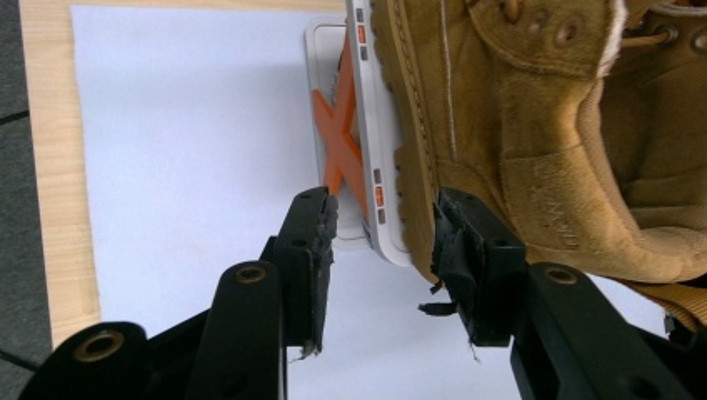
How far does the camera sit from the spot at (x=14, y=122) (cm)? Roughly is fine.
85

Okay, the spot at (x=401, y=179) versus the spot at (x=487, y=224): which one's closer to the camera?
spot at (x=487, y=224)

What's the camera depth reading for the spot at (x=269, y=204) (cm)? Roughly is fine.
39

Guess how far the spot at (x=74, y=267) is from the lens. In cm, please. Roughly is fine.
35

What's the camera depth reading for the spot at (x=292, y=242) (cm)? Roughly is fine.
8

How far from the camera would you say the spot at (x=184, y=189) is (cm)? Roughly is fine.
36

